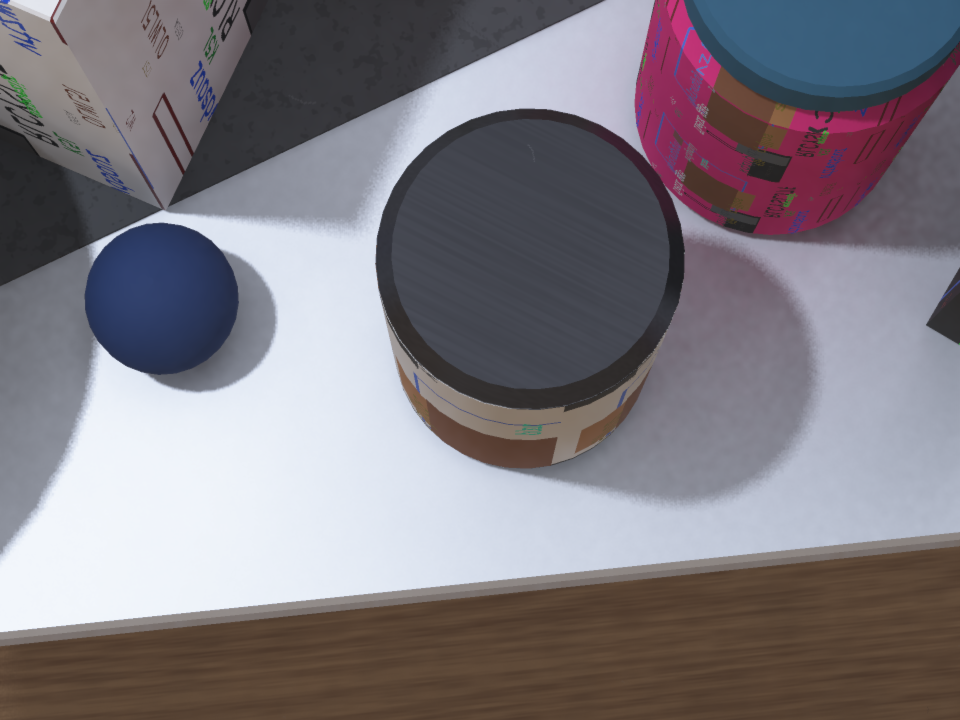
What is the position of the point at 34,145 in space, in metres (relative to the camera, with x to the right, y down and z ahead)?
(-0.129, -0.062, 0.578)

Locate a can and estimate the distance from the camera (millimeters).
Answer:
(527, 284), 472 millimeters

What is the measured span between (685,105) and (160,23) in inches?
5.35

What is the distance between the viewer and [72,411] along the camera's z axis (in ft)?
1.897

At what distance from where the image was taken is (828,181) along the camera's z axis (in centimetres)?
53.0

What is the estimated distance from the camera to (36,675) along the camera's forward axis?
1280 millimetres

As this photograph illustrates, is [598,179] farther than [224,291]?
No

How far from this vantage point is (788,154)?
0.505 m

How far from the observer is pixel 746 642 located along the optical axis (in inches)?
50.50

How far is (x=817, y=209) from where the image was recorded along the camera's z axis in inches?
22.01

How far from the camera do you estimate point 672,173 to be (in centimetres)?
56.9

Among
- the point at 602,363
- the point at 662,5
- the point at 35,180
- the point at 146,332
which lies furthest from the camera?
the point at 35,180

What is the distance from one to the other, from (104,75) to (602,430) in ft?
0.539

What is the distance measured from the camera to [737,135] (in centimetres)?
50.5

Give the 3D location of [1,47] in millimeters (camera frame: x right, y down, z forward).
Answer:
(-115, -75, 479)

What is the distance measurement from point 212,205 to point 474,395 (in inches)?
5.99

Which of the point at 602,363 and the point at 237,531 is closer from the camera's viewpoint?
the point at 602,363

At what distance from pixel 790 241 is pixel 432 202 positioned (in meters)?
0.151
